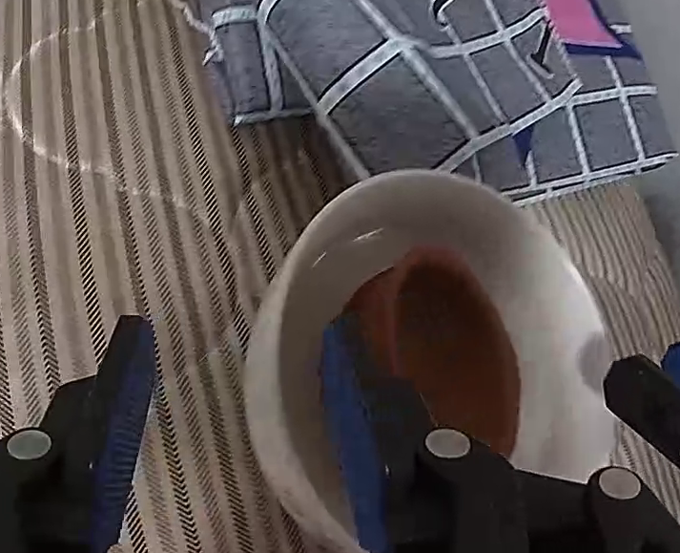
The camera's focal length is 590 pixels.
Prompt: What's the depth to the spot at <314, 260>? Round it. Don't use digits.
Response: Fifteen centimetres

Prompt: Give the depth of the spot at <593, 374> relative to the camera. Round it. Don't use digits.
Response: Eighteen centimetres

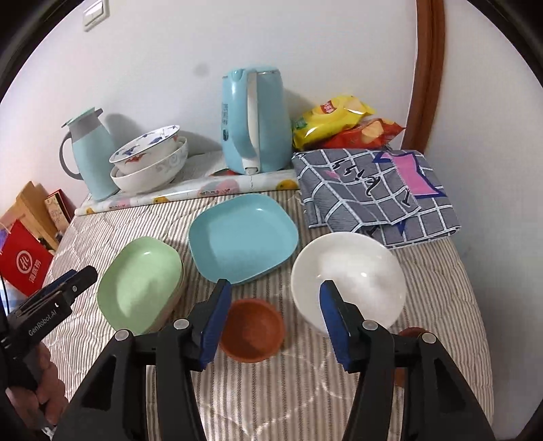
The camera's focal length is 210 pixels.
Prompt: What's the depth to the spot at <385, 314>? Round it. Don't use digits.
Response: Eighteen centimetres

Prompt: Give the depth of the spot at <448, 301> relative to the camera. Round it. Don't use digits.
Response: Twenty-one centimetres

